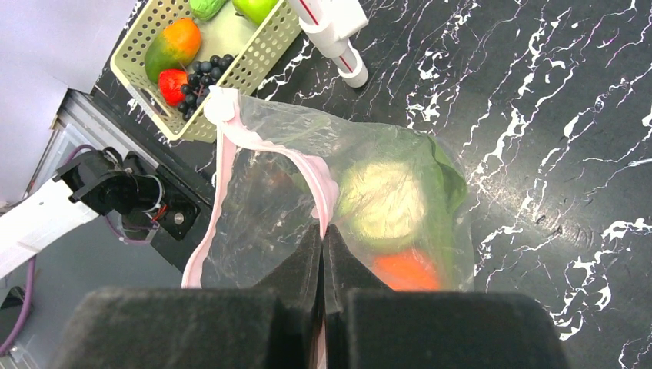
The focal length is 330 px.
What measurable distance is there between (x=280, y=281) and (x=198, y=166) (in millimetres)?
530

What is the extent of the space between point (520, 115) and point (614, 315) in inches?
9.64

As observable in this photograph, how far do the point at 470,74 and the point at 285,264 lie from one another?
42.2 centimetres

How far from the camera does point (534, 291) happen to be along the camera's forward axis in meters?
0.387

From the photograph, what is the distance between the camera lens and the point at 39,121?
67.9 centimetres

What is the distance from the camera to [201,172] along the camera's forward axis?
567mm

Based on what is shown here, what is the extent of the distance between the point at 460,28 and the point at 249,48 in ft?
0.932

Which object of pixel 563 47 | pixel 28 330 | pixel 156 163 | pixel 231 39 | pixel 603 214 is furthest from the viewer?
pixel 28 330

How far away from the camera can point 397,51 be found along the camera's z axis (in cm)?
46.3

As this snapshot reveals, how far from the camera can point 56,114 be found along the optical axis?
2.281 ft

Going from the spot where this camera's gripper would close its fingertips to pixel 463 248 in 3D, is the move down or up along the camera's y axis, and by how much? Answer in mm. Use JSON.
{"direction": "down", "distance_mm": 56}

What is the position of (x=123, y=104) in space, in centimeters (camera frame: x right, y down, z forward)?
(-39.7, -16.4, 64.6)

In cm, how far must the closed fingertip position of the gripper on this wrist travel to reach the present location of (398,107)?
34.9

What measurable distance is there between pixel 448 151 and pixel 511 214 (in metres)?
0.108

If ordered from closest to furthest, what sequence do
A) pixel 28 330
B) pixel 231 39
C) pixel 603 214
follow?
pixel 603 214 < pixel 231 39 < pixel 28 330

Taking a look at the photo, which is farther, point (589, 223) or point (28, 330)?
point (28, 330)

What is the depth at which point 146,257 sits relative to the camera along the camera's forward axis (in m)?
0.593

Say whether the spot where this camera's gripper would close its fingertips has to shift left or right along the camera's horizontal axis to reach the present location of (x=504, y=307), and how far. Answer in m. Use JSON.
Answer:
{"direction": "right", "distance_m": 0.020}

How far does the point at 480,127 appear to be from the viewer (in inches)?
16.53

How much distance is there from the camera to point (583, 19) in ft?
1.276

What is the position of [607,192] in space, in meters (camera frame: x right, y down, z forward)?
(0.315, 0.005, 0.370)

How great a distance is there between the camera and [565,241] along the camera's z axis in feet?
1.247

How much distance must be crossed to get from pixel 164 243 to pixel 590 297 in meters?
0.615

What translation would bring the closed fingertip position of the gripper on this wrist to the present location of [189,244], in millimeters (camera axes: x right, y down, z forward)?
(-230, 77, 413)

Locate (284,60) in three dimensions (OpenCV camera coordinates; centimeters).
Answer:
(-6.6, -20.1, 52.4)

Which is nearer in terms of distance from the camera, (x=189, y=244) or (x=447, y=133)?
(x=447, y=133)

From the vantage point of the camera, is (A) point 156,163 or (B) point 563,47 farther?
(A) point 156,163
